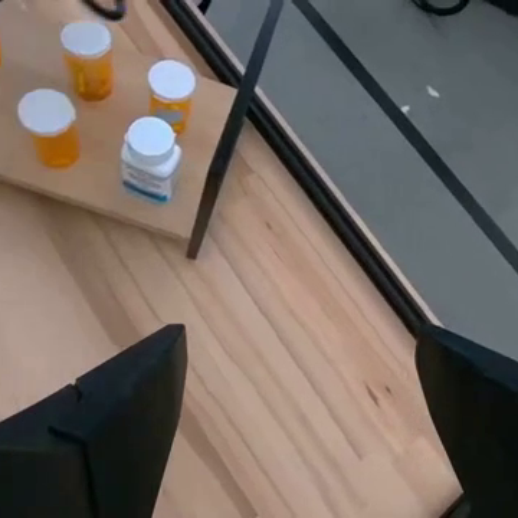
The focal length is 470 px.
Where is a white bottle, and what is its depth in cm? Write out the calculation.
Pixel: (153, 153)
Endpoints: (121, 152), (177, 164)
Span in the image = √((177 - 121)² + (164 - 152)²) = 57 px
Physical span ≈ 5.0 cm
Distance = focal length × physical span / span in the image = 470 × 5.0 / 57 = 41.2 cm
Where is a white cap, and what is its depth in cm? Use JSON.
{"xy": [43, 108], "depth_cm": 40.2}
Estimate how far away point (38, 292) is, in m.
0.454
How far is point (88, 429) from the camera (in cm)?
6.1
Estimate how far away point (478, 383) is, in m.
0.081
